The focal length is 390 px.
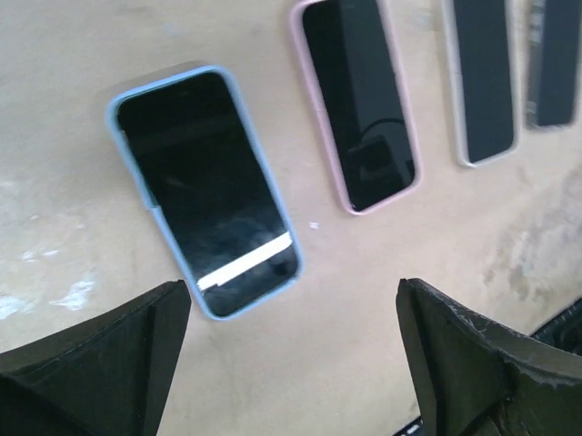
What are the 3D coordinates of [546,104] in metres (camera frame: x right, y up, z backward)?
(0.251, 0.112, -0.366)

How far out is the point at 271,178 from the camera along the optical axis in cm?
26.4

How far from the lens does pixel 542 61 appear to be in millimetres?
353

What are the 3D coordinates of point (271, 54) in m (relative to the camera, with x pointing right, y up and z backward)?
(-0.012, 0.105, -0.254)

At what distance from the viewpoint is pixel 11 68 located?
7.92 inches

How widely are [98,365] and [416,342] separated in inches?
3.59

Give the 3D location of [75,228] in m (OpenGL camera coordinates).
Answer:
(-0.120, -0.006, -0.225)

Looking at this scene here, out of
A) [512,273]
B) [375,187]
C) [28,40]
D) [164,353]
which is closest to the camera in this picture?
[164,353]

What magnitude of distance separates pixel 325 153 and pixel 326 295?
4.32 inches

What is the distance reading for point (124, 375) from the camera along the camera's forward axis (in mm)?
99

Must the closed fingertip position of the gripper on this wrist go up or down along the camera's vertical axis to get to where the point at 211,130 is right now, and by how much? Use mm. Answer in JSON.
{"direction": "up", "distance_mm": 79}

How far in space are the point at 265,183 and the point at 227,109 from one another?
0.053 metres

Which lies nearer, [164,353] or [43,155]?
[164,353]

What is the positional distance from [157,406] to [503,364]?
0.326ft

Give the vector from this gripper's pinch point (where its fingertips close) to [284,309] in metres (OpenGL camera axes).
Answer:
(-0.006, -0.042, -0.143)

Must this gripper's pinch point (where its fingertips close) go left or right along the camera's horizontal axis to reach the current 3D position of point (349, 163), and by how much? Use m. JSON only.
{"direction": "right", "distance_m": 0.041}

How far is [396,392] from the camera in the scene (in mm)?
358

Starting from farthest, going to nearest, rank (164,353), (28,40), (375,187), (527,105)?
(527,105)
(375,187)
(28,40)
(164,353)

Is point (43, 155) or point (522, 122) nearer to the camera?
point (43, 155)

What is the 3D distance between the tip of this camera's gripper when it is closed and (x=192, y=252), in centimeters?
11.8

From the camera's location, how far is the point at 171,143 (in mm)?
231

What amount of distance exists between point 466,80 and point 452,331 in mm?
283

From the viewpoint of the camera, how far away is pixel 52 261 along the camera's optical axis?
8.76 inches

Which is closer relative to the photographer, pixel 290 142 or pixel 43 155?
pixel 43 155

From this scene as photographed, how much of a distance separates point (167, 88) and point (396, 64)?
164 millimetres

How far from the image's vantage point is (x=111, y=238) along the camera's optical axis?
9.18 inches

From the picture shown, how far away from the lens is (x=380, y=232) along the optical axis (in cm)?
31.7
